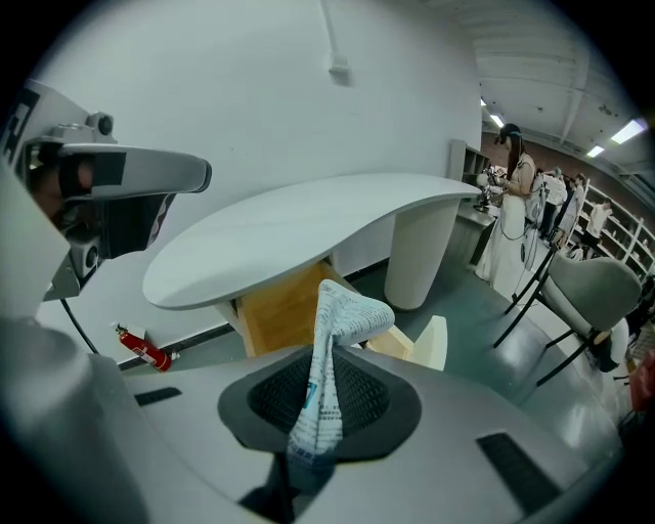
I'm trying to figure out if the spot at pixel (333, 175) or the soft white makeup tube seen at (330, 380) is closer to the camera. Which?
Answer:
The soft white makeup tube seen at (330, 380)
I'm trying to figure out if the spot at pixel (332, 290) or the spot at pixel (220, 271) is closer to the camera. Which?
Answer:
The spot at pixel (332, 290)
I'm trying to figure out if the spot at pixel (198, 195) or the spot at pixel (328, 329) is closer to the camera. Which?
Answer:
The spot at pixel (328, 329)
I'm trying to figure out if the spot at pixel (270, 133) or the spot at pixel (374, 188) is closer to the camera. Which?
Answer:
The spot at pixel (374, 188)
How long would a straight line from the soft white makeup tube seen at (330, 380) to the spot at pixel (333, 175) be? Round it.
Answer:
33 inches
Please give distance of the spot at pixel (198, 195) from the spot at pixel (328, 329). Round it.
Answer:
30 inches
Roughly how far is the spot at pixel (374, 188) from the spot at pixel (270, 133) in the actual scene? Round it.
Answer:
20 inches
